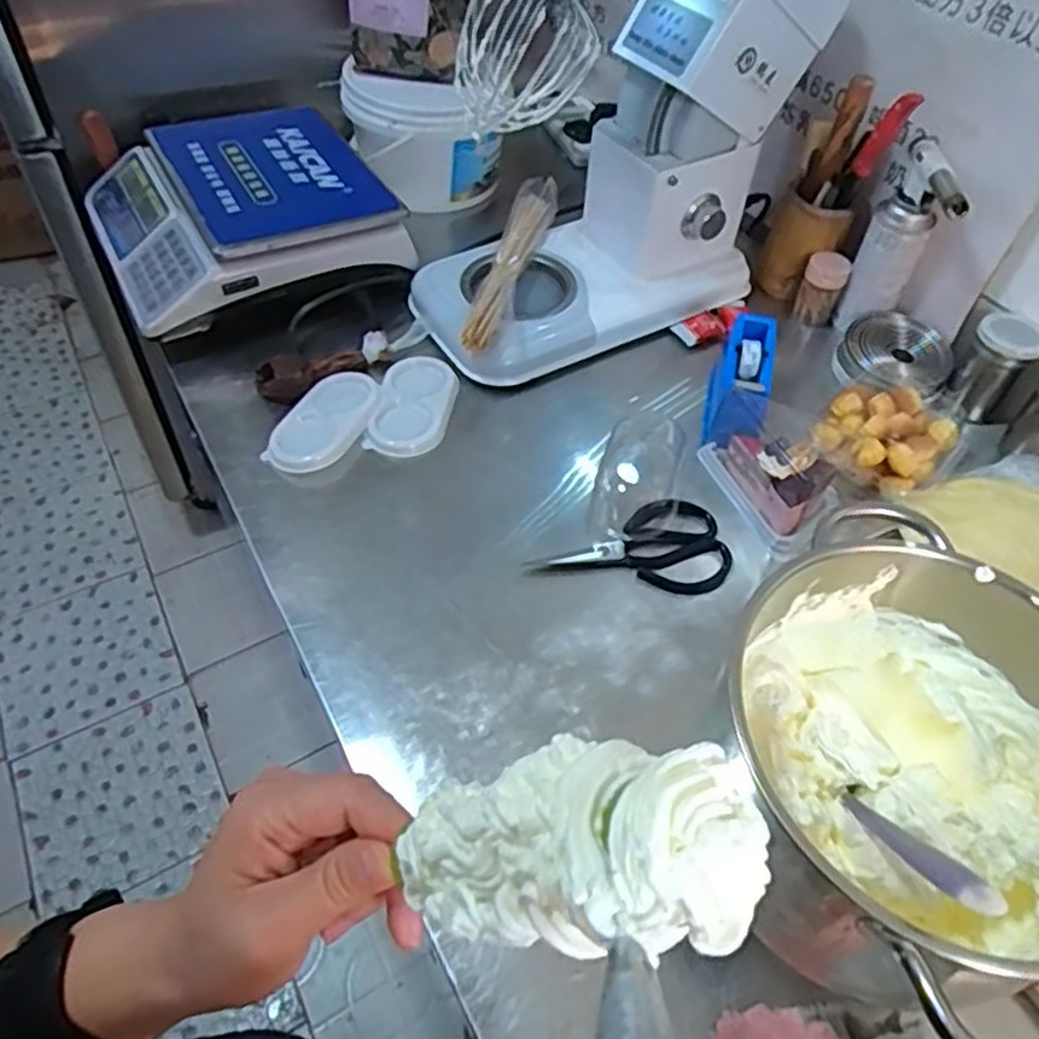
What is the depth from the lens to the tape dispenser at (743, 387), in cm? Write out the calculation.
Opposite edges: (751, 313), (722, 447)
Physical span parallel to the image plane: about 15.0 cm
Span in pixels = sqrt((751 - 722)^2 + (447 - 313)^2) = 137 px
Focal length: about 790 px
Distance = focal length * physical span / span in pixels = 790 * 15.0 / 137 = 86.5 cm
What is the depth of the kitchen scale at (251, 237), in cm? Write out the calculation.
Opposite edges: (103, 250), (376, 176)
Physical span parallel to the image plane: about 35.7 cm
Span in pixels = sqrt((376 - 103)^2 + (250 - 176)^2) = 283 px
Distance = focal length * physical span / span in pixels = 790 * 35.7 / 283 = 99.7 cm
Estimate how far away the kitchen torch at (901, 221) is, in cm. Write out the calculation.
Opposite edges: (938, 143), (840, 332)
Physical span parallel to the image plane: about 24.7 cm
Span in pixels = sqrt((938 - 840)^2 + (332 - 143)^2) = 213 px
Distance = focal length * physical span / span in pixels = 790 * 24.7 / 213 = 91.6 cm
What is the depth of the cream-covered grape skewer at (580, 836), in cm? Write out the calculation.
Opposite edges: (395, 843), (770, 867)
Physical span parallel to the image plane: about 8.5 cm
Span in pixels = sqrt((770 - 395)^2 + (867 - 843)^2) = 376 px
Distance = focal length * physical span / span in pixels = 790 * 8.5 / 376 = 17.9 cm
